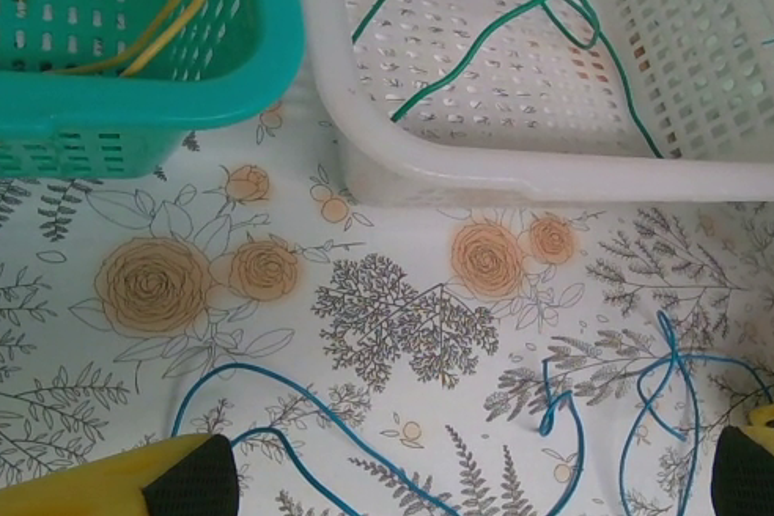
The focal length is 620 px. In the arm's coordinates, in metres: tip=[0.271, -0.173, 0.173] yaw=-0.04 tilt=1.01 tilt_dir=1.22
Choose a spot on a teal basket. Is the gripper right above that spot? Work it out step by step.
Teal basket: at (25, 121)
Spot straight below the gripper: (287, 514)
Error right in the image ≈ -0.086 m
Error up in the image ≈ 0.075 m
Image right, in the arm's axes = (cos(yaw), sin(yaw)) = (cos(-0.04), sin(-0.04)) = (0.999, -0.040)
Image up, in the arm's axes = (-sin(yaw), cos(yaw)) = (0.040, 0.999)
Move = error right × image right + error up × image up = -0.086 × (0.999, -0.040) + 0.075 × (0.040, 0.999) = (-0.083, 0.078) m
Target = tip + move = (0.271, -0.173) + (-0.083, 0.078) = (0.188, -0.095) m
Distance to move = √((-0.083)² + 0.078²) = 0.114 m
Lined up (within 0.02 m)? 0.114 ≥ 0.02, so no
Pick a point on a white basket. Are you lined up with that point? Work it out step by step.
White basket: at (749, 110)
Spot straight below the gripper: (287, 514)
Error right in the image ≈ 0.205 m
Error up in the image ≈ 0.195 m
Image right, in the arm's axes = (cos(yaw), sin(yaw)) = (cos(-0.04), sin(-0.04)) = (0.999, -0.040)
Image up, in the arm's axes = (-sin(yaw), cos(yaw)) = (0.040, 0.999)
Move = error right × image right + error up × image up = 0.205 × (0.999, -0.040) + 0.195 × (0.040, 0.999) = (0.213, 0.187) m
Target = tip + move = (0.271, -0.173) + (0.213, 0.187) = (0.484, 0.014) m
Distance to move = √(0.213² + 0.187²) = 0.283 m
Lined up (within 0.02 m)? 0.283 ≥ 0.02, so no
